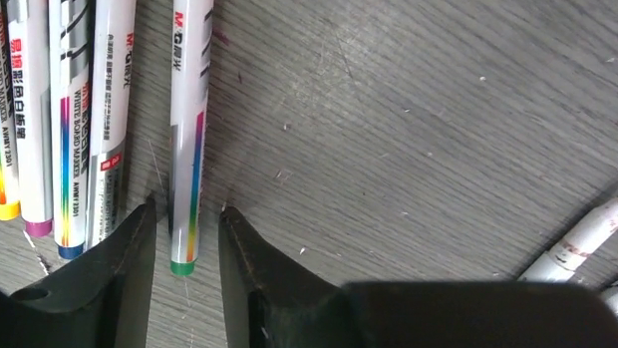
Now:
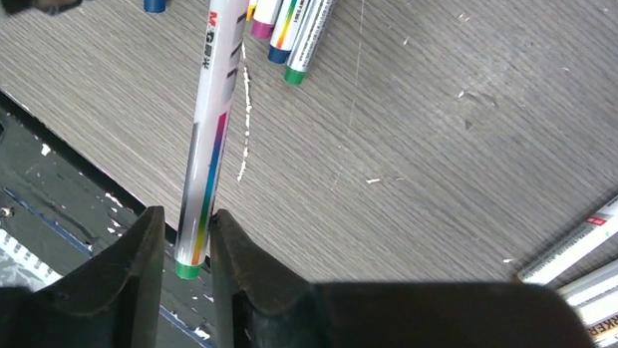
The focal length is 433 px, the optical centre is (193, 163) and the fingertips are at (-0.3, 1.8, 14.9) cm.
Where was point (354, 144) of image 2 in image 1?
[196, 311]
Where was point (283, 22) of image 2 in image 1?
[61, 219]
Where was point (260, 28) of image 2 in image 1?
[35, 227]
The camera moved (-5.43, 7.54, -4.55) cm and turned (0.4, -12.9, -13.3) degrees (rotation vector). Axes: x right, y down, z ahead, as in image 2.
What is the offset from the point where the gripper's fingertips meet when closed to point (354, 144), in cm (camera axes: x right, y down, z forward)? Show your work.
Match in image 1: (196, 311)
Lens distortion: small
Corrected for the turn = (196, 311) rotated by (-0.4, 12.9, 13.3) degrees = (259, 325)
Parallax in y = 325 − 144 = 181 px
Pixels from centre = 325 − 163 = 162 px
Depth = (focal length × move down − pixels from centre × move ahead) / parallax = (433 × 7.54 − 162 × (-4.55)) / 181 = (3264.82 − (-737.1)) / 181 = 4001.92 / 181 = 22.1 cm
Right of the camera = (x − centre x) × depth / focal length = (354 − 193) × 22.1 / 433 = 8.2 cm
Down from the camera = (y − centre y) × depth / focal length = (144 − 163) × 22.1 / 433 = -1.0 cm
From the fingertips = (right, down, depth) − fingertips = (8.2, -1.0, 22.1) − (-0.3, 1.8, 14.9) = (8.5, -2.8, 7.2) cm
Between the fingers? no
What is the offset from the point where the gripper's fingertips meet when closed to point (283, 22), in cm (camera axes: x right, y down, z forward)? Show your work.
Match in image 1: (61, 219)
Lens distortion: small
Corrected for the turn = (61, 219) rotated by (-0.4, 12.9, 13.3) degrees = (152, 200)
Parallax in y = 200 − 22 = 178 px
Pixels from centre = 200 − 163 = 37 px
Depth = (focal length × move down − pixels from centre × move ahead) / parallax = (433 × 7.54 − 37 × (-4.55)) / 178 = (3264.82 − (-168.35)) / 178 = 3433.17 / 178 = 19.3 cm
Right of the camera = (x − centre x) × depth / focal length = (283 − 193) × 19.3 / 433 = 4.0 cm
Down from the camera = (y − centre y) × depth / focal length = (22 − 163) × 19.3 / 433 = -6.3 cm
From the fingertips = (right, down, depth) − fingertips = (4.0, -6.3, 19.3) − (-0.3, 1.8, 14.9) = (4.3, -8.1, 4.4) cm
Between the fingers? no
